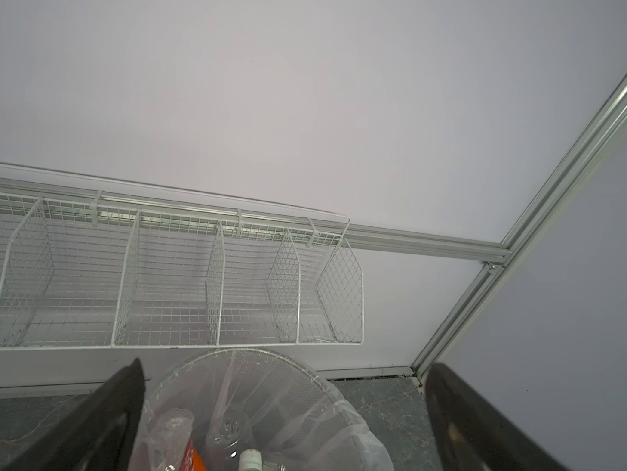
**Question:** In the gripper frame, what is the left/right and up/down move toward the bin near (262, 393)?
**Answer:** Left: 1.9 cm and down: 31.4 cm

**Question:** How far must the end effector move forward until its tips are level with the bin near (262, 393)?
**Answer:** Approx. 21.0 cm

